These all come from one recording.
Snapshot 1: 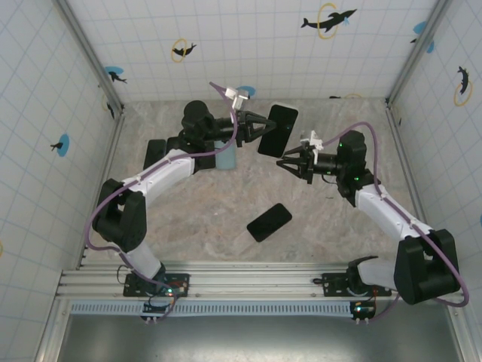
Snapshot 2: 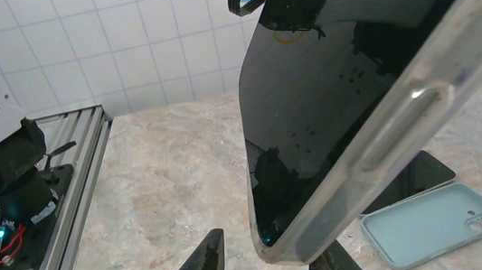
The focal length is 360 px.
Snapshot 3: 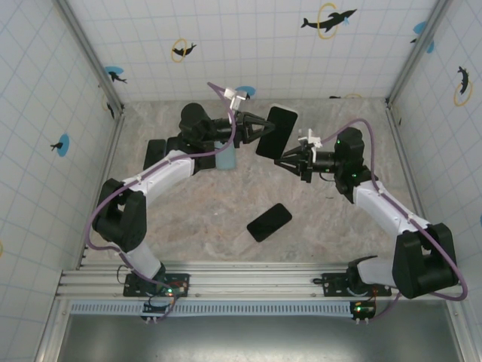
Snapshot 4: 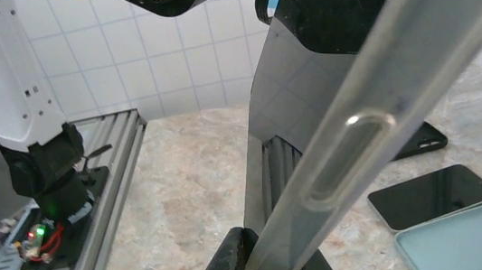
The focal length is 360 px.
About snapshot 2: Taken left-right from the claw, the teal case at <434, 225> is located 19 cm right.
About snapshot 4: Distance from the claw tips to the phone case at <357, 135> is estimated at 6 cm.
